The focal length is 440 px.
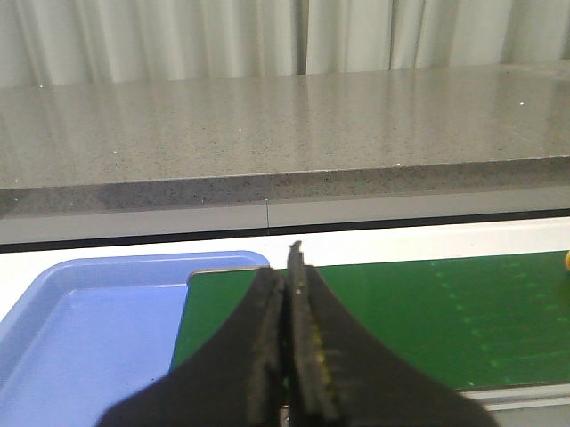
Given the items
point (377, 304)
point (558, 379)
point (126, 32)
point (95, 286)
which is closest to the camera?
point (558, 379)

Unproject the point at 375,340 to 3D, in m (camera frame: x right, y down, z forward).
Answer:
(0.015, 0.025, 0.076)

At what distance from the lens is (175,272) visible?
514mm

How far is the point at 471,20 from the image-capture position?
108.4 cm

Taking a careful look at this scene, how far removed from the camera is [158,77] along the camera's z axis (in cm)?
108.4

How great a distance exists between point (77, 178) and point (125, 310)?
0.20 meters

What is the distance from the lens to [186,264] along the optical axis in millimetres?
512

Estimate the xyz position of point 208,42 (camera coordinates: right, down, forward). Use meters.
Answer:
(-0.183, -0.368, 1.055)

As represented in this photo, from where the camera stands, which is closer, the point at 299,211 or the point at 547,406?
the point at 547,406

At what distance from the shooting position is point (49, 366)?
41.8cm

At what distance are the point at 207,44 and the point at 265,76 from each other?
15.7 centimetres

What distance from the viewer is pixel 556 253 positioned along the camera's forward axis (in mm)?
426

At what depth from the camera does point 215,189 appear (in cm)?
57.8

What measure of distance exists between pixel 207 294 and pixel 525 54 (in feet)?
3.57

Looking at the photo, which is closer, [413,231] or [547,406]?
[547,406]

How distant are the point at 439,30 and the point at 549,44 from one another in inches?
11.06

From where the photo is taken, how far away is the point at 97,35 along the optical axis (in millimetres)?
1033

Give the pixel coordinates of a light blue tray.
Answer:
[54,294]
